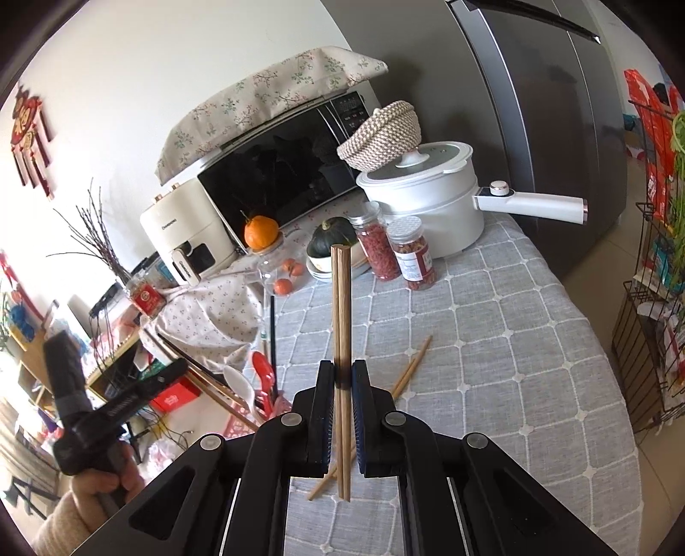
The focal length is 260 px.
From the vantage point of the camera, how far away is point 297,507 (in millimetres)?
250

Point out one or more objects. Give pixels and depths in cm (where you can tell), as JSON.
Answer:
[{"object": "grey checked tablecloth", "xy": [492, 341], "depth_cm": 31.2}, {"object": "basket", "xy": [232, 430]}, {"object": "wire rack", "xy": [650, 341]}, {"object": "red spoon", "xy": [264, 372], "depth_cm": 25.6}, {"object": "white spoon", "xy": [237, 380], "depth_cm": 28.9}]

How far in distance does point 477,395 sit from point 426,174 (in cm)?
31.8

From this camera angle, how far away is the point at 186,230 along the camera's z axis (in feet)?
2.00

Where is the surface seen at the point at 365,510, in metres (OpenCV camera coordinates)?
(0.023, 0.232, 0.223)

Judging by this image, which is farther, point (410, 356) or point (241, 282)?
point (241, 282)

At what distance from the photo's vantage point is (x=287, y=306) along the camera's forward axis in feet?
1.91

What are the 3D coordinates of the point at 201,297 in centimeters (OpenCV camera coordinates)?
(-41.2, -0.9, 68.0)

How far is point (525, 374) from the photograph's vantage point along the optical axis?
10.06 inches

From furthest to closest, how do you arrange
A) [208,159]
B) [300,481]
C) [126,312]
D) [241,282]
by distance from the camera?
[126,312], [241,282], [208,159], [300,481]

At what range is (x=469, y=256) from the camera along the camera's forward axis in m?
0.44

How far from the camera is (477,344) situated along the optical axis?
32.2cm

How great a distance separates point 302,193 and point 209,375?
487 millimetres

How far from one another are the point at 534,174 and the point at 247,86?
63.8 centimetres

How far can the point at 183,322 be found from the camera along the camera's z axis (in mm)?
688

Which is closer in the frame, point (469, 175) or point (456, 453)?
point (456, 453)

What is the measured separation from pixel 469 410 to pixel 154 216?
2.665 ft

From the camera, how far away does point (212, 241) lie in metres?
0.66
